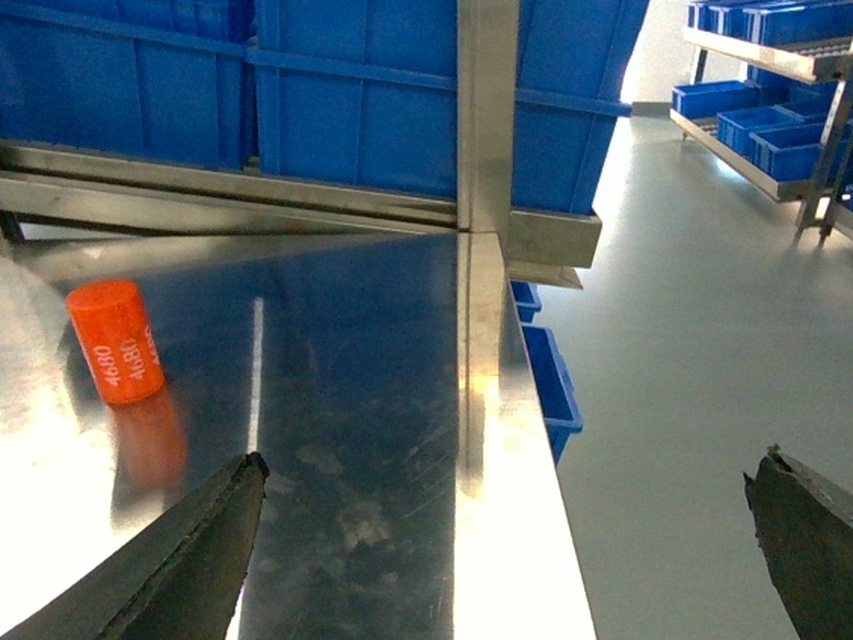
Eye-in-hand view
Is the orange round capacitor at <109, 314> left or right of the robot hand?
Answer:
left
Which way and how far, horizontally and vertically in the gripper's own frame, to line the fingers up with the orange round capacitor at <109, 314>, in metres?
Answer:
left 0.249, down 0.129
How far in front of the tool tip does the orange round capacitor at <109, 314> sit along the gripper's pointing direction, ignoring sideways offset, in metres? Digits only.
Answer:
0.289
